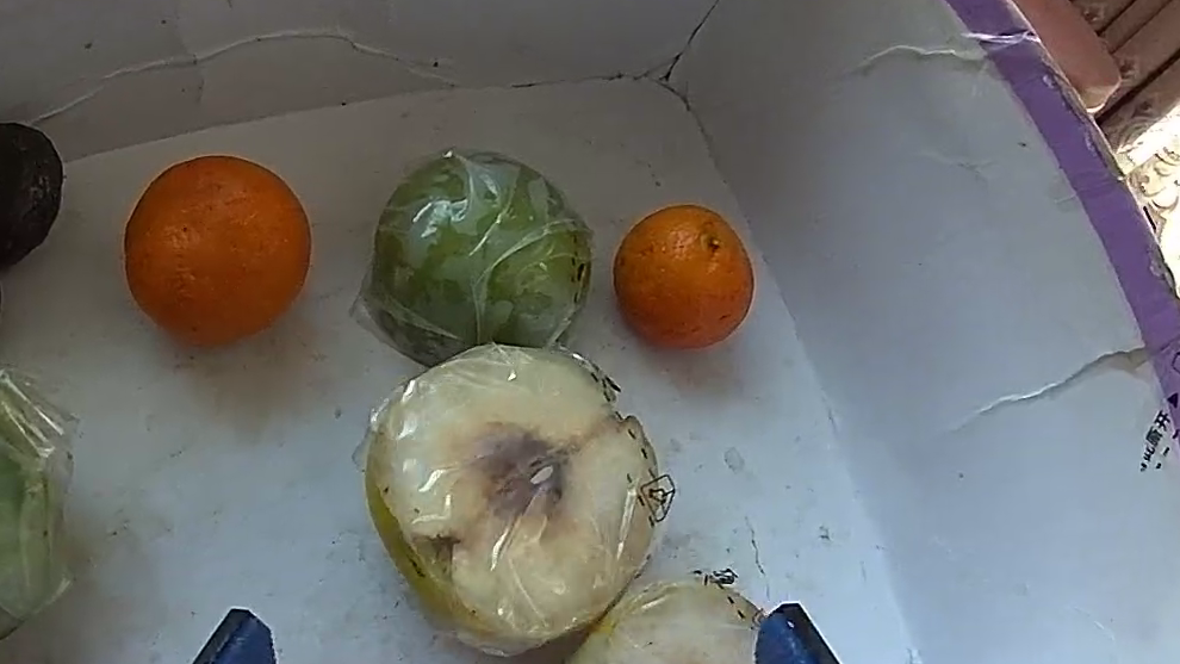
> Compared with the round green wrapped fruit seen at (477, 253), which side edge of the frame is the larger orange seen at (218, 250) closer to, right or left?
left
> After a 180-degree roll of the camera about its lens axis, is the larger orange seen at (218, 250) pictured to the right or left of the round green wrapped fruit seen at (477, 253)?
right
